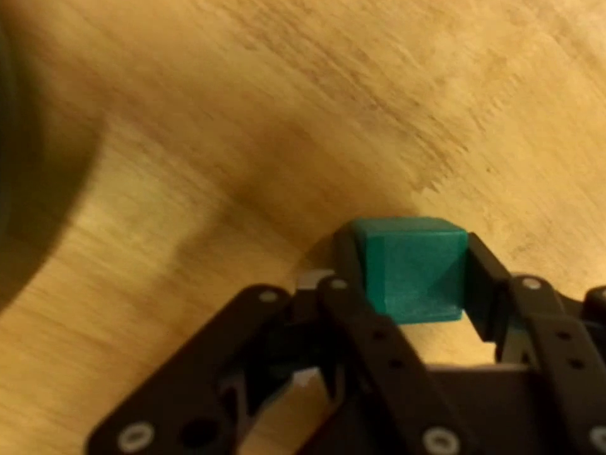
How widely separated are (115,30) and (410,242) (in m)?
0.113

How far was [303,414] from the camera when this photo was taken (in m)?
0.184

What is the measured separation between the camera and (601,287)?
12.0 centimetres

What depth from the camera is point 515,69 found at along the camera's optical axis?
0.172 m

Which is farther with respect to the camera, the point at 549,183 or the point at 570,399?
the point at 549,183

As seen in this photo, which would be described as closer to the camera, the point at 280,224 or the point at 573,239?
the point at 280,224

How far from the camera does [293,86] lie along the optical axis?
158mm

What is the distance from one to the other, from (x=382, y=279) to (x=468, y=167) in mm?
61

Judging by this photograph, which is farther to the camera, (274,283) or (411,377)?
(274,283)

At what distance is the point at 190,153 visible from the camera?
0.513 ft

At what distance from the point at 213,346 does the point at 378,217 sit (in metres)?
0.093

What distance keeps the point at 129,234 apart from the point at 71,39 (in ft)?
0.203

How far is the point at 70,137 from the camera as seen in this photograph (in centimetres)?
14.9

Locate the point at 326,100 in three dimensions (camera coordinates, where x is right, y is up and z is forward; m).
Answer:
(0.008, 0.044, 0.161)

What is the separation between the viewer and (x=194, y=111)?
0.505ft

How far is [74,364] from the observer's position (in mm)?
164

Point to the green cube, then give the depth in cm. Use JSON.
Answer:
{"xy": [413, 279], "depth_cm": 15.0}

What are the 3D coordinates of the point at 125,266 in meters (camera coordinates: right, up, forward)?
(-0.060, -0.013, 0.160)
